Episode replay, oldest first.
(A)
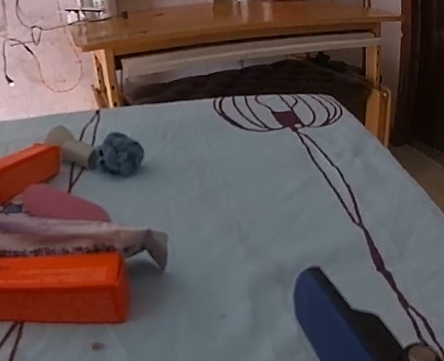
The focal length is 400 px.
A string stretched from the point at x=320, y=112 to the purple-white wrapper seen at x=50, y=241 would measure 32 centimetres.
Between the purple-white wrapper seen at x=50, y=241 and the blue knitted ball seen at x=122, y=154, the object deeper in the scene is the blue knitted ball.
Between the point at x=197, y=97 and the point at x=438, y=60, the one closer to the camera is the point at x=197, y=97.
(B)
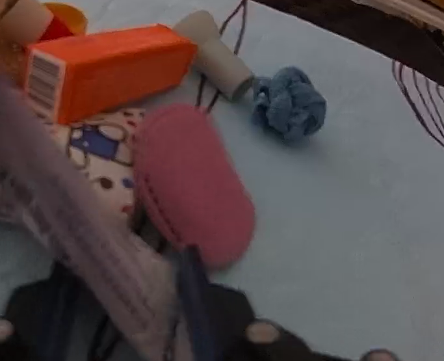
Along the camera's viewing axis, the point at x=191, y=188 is 14 centimetres out.
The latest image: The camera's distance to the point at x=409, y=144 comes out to 24 centimetres.
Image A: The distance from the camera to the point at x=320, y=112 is 42 centimetres.
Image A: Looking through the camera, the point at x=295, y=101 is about 46 centimetres away.
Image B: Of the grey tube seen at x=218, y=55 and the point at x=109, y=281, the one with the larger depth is the grey tube seen at x=218, y=55.
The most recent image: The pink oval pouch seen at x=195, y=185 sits 14 centimetres from the camera.
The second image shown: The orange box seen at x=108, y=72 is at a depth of 15 centimetres.
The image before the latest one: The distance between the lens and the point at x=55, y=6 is 140 centimetres.
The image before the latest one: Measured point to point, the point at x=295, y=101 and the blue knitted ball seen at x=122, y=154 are 23 centimetres apart.
